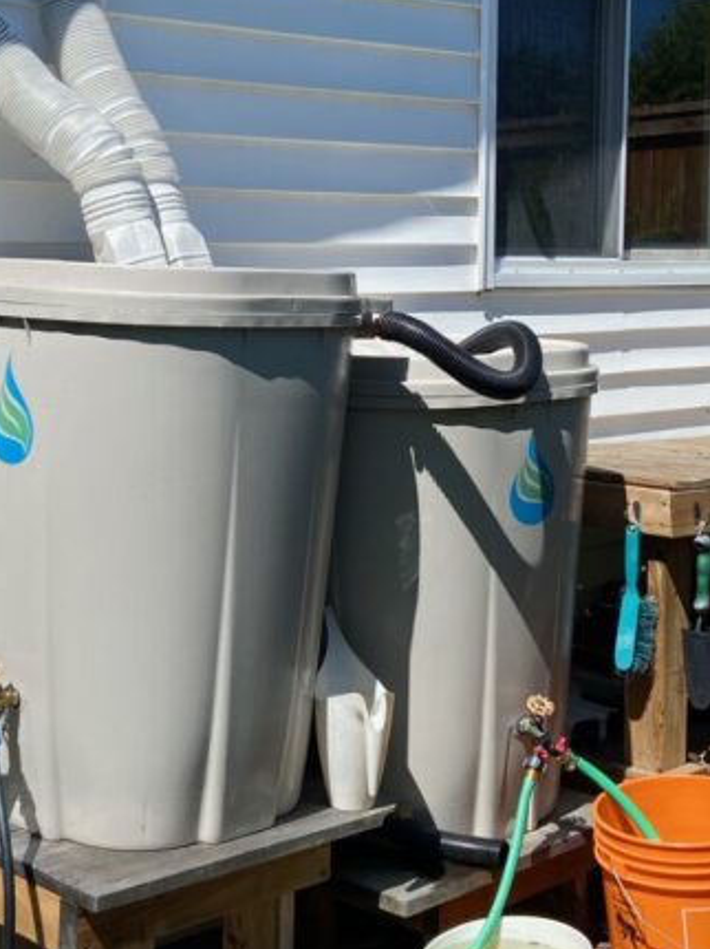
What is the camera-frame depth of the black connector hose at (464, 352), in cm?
341.4
